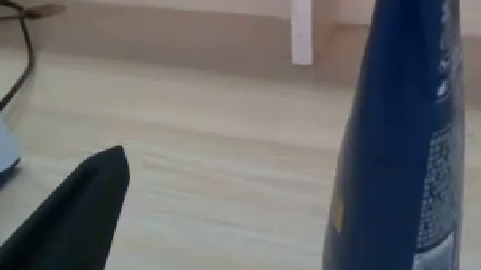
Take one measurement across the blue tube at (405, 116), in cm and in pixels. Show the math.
Actual size ≈ 3.3 cm
Edge pixels: (351, 109), (464, 125)
Apparent size = sqrt((464 - 351)^2 + (125 - 109)^2) = 114 px
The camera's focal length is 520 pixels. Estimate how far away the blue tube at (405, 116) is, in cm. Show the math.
Depth = focal length * actual size / apparent size = 520 * 3.3 / 114 = 15.1 cm
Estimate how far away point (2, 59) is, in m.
0.491
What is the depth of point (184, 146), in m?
0.358
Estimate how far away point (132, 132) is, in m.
0.376
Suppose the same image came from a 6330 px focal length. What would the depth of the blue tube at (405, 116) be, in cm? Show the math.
Depth = focal length * actual size / apparent size = 6330 * 3.3 / 114 = 183.2 cm
